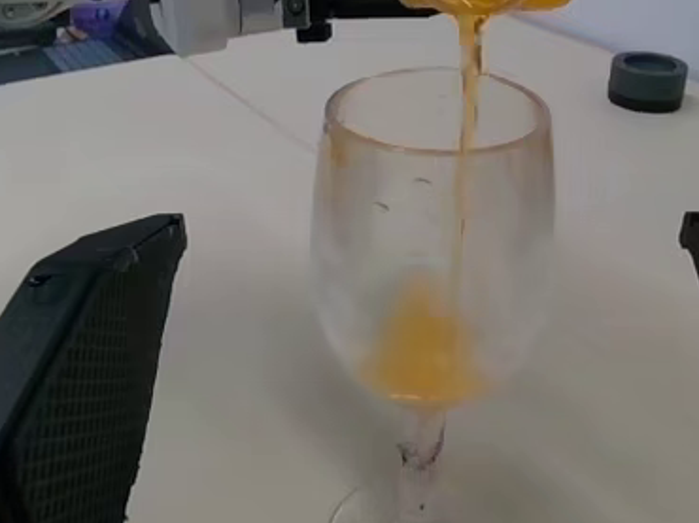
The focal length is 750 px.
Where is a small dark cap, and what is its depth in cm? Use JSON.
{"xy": [645, 80], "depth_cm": 57.7}
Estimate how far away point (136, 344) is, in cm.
8.3
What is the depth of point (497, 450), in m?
0.296
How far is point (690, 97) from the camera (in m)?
0.624
